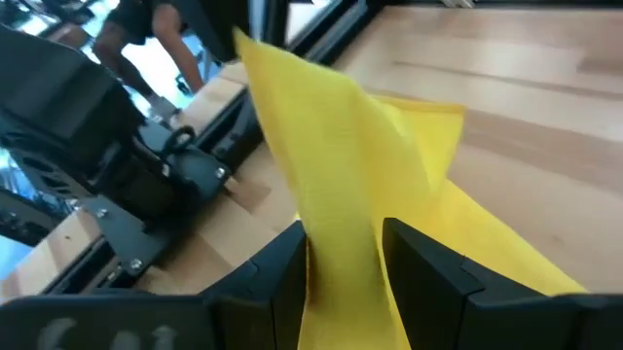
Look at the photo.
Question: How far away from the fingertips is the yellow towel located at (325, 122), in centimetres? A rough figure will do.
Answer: 4 cm

